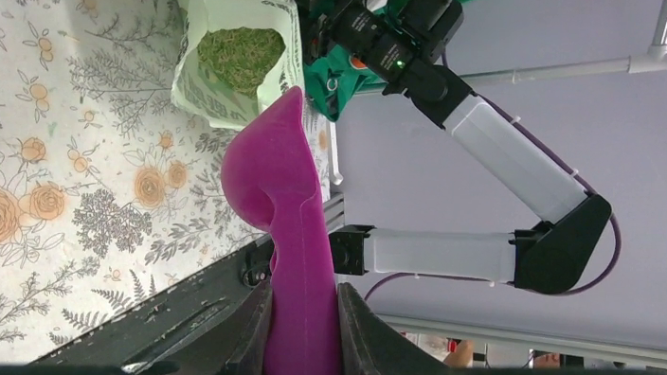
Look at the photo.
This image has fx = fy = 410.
The along-axis distance from the fingertips to the purple scoop located at (269,176) works out to 5cm.
The purple scoop located at (269,176) is positioned to the gripper's left.
